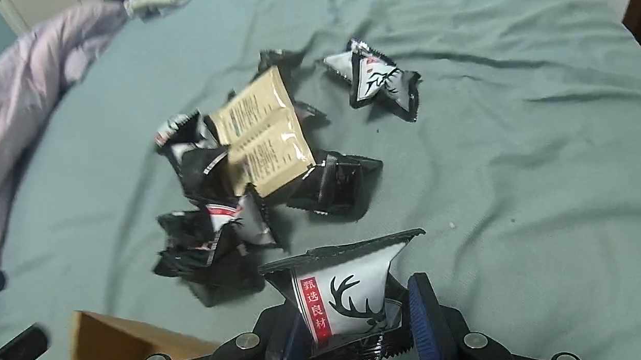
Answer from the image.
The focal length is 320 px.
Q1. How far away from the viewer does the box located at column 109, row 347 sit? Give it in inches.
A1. approximately 6.6 in

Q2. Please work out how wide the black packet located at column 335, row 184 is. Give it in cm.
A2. approximately 5.3 cm

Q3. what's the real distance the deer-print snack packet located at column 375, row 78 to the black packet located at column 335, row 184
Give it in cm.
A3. approximately 9.8 cm

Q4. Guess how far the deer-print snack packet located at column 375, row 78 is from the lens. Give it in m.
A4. approximately 0.249 m

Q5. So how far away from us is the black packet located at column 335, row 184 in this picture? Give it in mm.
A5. approximately 221 mm

